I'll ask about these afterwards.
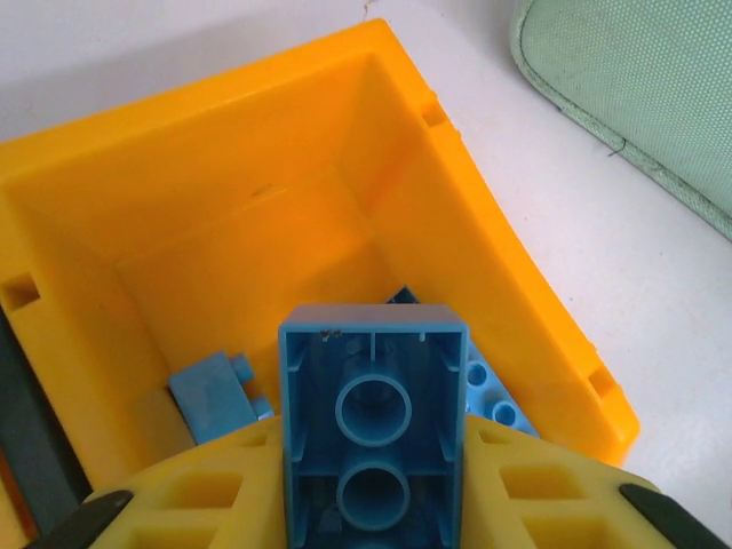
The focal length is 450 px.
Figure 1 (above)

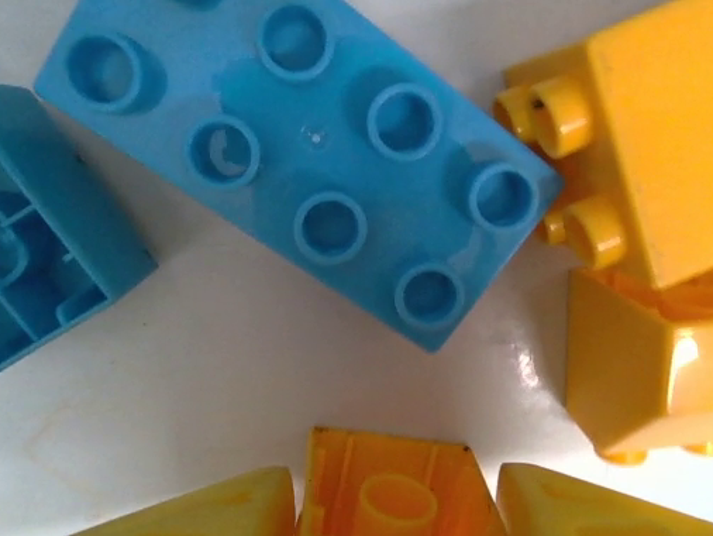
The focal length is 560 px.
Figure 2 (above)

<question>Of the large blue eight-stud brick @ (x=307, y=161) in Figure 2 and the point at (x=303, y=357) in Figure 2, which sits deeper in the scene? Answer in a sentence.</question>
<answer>The point at (x=303, y=357) in Figure 2, it's more distant.</answer>
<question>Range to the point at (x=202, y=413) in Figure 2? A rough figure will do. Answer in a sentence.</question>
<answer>It's roughly 0.10 m from the lens.</answer>
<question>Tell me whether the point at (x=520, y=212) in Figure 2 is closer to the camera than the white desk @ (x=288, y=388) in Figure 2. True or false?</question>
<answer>True.</answer>
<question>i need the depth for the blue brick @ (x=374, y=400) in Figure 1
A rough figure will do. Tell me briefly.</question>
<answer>Estimated at 0.09 m.</answer>
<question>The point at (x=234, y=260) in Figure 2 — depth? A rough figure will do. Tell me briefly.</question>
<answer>Close to 0.09 m.</answer>
